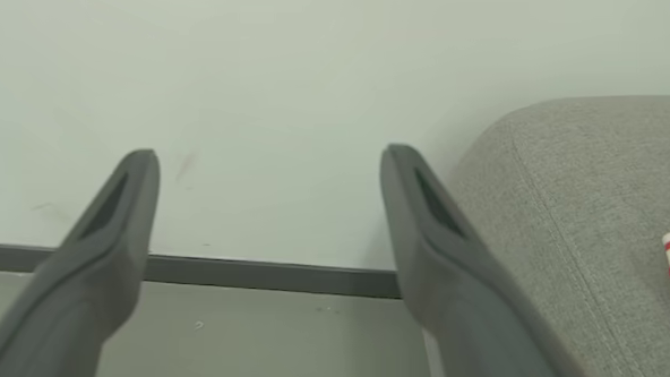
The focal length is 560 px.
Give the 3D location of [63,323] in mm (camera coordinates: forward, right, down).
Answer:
(69, -34, 17)

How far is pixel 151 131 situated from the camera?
1.836 ft

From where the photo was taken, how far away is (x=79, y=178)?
0.598m

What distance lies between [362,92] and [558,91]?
0.551 feet

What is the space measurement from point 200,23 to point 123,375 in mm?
383

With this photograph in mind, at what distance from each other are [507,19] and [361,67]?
0.124m

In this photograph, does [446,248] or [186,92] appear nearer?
[446,248]

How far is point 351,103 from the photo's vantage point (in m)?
0.540

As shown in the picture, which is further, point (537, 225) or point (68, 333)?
point (537, 225)

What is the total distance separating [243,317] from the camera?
67.5 centimetres

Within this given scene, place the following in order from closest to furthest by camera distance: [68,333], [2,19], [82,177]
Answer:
[68,333] < [2,19] < [82,177]

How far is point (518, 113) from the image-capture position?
0.461 m

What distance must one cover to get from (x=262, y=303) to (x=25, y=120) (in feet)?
1.134

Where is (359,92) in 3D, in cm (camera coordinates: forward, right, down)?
(53.1, 2.2, -8.9)

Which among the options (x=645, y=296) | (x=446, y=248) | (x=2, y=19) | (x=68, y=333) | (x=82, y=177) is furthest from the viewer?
(x=82, y=177)

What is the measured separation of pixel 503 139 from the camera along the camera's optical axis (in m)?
0.438

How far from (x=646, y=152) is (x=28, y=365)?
39.0 centimetres

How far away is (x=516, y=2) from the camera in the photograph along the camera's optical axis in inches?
18.81

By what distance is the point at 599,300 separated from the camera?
1.021 ft

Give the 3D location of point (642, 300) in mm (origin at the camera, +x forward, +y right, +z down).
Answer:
(299, 144, 52)

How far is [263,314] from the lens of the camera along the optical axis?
68.3 cm

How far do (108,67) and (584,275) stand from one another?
0.423 metres

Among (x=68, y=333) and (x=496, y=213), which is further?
(x=496, y=213)
